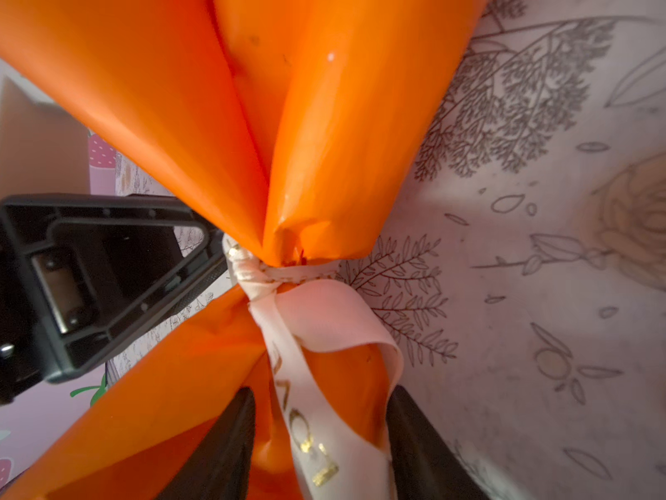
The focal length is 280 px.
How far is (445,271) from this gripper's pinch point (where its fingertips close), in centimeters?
6.1

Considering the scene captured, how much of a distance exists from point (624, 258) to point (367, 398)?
7.5cm

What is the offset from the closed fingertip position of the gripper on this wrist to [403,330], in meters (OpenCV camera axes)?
(0.033, -0.019, 0.018)

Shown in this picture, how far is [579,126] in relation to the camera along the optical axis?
0.076 metres

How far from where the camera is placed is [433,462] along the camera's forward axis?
65 millimetres

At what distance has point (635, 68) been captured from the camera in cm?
6.9

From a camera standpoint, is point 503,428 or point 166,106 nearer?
point 166,106

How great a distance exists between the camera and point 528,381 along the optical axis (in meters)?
0.086

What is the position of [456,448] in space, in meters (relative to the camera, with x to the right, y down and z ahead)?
(0.043, 0.064, 0.100)

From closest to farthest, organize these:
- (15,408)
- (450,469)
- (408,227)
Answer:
(450,469) → (408,227) → (15,408)

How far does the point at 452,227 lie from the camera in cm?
9.9

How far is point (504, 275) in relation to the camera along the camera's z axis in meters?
0.089

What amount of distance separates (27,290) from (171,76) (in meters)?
0.097

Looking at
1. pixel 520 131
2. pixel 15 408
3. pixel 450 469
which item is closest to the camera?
pixel 450 469

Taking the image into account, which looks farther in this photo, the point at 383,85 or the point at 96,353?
the point at 96,353

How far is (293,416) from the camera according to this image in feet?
0.244

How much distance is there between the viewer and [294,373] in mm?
77

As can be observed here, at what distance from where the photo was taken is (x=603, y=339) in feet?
0.245

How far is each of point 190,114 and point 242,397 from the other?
0.077m

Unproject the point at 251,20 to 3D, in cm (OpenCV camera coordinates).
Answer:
(-2.1, -5.6, 7.1)

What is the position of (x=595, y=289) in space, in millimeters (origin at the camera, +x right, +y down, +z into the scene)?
(67, 9, 75)

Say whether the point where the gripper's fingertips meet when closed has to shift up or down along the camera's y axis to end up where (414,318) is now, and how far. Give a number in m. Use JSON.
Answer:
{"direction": "up", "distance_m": 0.024}

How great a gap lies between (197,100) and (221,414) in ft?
0.266

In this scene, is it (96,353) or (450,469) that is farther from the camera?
(96,353)

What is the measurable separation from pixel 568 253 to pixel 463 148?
0.137ft

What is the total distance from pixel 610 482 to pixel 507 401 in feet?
0.081

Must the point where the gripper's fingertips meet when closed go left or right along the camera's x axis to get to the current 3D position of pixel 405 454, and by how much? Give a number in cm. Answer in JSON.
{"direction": "right", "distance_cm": 2.4}
